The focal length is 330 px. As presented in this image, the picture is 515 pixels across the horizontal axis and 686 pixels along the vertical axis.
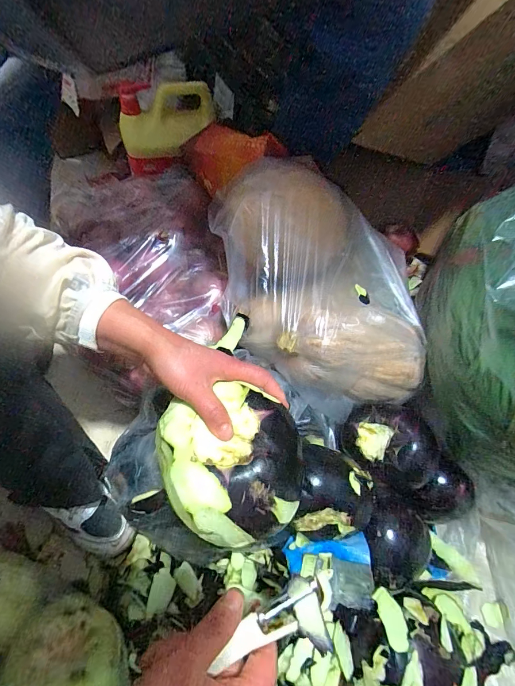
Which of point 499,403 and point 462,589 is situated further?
point 462,589

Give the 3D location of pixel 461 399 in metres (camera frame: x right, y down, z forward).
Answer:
(0.261, 0.073, 0.429)

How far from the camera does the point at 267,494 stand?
274mm

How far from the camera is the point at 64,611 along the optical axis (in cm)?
38.7

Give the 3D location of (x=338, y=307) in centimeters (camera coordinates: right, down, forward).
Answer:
(10.4, -4.5, 43.0)

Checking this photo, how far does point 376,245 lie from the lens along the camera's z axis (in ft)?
1.71

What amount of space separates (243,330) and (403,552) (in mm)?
371

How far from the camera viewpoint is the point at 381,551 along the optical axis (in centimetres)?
42.2

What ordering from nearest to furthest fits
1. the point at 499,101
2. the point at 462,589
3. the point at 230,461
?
the point at 230,461 → the point at 462,589 → the point at 499,101

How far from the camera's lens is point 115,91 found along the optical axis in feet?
2.25

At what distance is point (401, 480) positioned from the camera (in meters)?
0.44

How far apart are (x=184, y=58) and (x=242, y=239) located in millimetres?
456

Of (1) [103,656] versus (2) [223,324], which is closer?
(1) [103,656]

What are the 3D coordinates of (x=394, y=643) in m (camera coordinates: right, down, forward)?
(0.152, 0.334, 0.372)

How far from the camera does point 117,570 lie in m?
0.47

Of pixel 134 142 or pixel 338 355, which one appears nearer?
pixel 338 355

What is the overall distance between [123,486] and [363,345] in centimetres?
36.0

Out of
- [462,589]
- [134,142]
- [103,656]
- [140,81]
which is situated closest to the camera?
[103,656]

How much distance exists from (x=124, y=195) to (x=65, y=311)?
435mm

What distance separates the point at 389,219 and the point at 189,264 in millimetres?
550

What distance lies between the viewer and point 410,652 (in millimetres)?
364

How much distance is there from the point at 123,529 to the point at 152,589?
0.09 meters

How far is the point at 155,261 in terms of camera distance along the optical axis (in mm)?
586
